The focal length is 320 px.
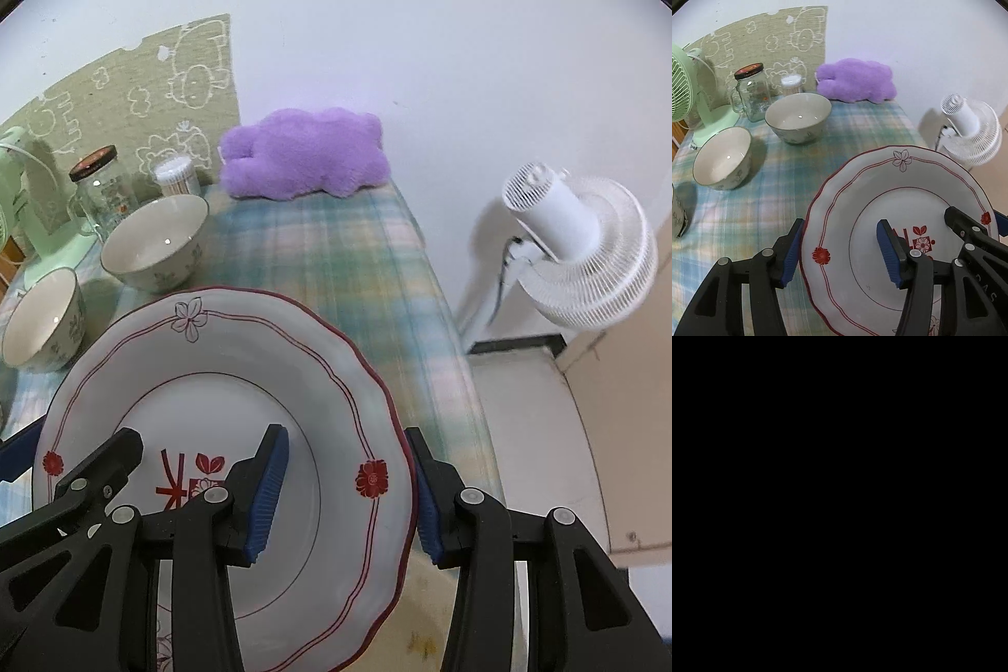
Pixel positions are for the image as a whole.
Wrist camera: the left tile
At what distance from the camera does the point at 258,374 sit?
0.135 metres

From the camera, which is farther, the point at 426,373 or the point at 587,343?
the point at 587,343

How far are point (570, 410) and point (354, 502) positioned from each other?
1.281 metres

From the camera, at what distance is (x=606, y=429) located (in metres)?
0.801

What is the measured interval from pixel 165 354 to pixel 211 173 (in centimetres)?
42.5

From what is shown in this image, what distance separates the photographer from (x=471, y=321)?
0.627 metres

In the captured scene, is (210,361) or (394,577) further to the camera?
(210,361)

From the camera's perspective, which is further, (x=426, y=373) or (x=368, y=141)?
(x=368, y=141)

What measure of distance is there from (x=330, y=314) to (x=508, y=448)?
0.945m

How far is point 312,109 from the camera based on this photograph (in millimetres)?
378

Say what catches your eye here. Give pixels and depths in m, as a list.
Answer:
- white fan (577, 248): 0.373 m

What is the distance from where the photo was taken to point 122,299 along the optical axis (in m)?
0.315

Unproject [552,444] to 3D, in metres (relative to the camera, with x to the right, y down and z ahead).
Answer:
(0.785, 0.381, 0.908)

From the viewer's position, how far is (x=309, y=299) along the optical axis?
0.306 meters

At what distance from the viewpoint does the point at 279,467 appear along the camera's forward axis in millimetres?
103

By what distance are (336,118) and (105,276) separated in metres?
0.370

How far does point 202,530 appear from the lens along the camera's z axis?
0.061 m

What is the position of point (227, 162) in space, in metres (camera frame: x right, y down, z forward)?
(-0.151, -0.243, 0.379)
